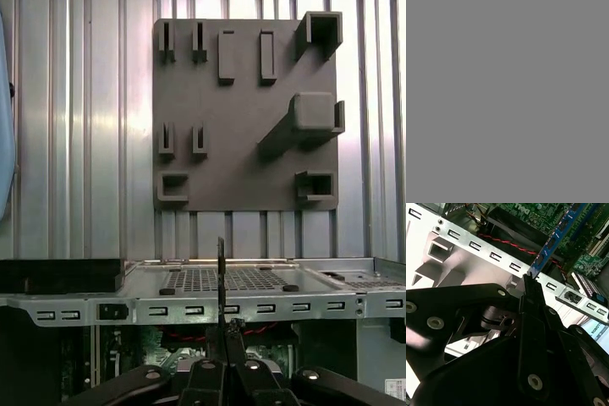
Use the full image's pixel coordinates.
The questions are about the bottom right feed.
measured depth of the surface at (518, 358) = 7 cm
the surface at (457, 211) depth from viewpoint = 23 cm
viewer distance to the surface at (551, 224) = 32 cm
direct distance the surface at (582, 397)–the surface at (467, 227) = 23 cm
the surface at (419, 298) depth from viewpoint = 8 cm
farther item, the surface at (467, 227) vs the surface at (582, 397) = The surface at (467, 227)
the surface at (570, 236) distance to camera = 32 cm
